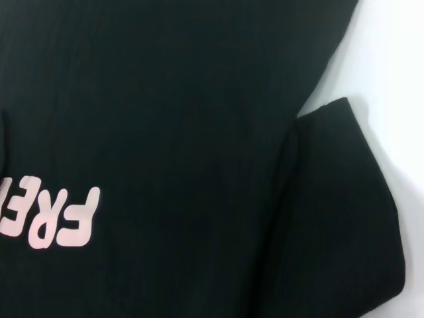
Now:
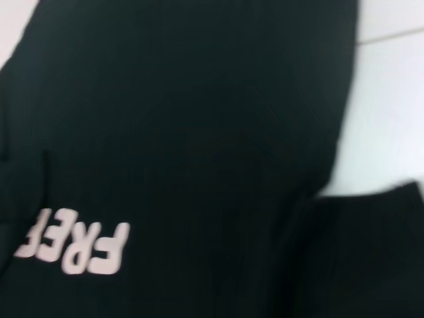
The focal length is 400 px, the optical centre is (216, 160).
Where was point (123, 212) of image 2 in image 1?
[92, 176]
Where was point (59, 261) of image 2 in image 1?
[23, 235]
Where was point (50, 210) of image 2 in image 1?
[11, 179]
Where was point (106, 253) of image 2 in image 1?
[75, 222]
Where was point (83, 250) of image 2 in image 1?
[49, 221]
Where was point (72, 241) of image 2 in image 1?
[37, 212]
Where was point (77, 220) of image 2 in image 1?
[41, 188]
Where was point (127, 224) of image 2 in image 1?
[97, 189]
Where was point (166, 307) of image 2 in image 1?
[145, 278]
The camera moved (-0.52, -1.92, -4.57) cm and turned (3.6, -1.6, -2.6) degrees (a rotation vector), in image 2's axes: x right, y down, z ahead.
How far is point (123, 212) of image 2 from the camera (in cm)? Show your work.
In image 1: (92, 176)
Lens distortion: small
With the camera's turn undone = (92, 176) rotated by (-3.6, 1.6, 2.6) degrees = (103, 196)
Parallax in x = 103 - 123 = -20 px
Pixels from centre = 103 - 216 = -113 px
Depth = (focal length * move right - pixels from centre * move ahead) / parallax = (400 * (-0.52) - (-113) * (-4.57)) / (-20) = (-208 - 516.41) / (-20) = -724.41 / (-20) = 36.2 cm
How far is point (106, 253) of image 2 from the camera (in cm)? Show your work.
In image 1: (75, 222)
Lens distortion: small
With the camera's turn undone = (75, 222) rotated by (-3.6, 1.6, 2.6) degrees = (83, 241)
Parallax in x = 83 - 106 = -23 px
Pixels from centre = 83 - 216 = -133 px
Depth = (focal length * move right - pixels from centre * move ahead) / parallax = (400 * (-0.52) - (-133) * (-4.57)) / (-23) = (-208 - 607.81) / (-23) = -815.81 / (-23) = 35.5 cm
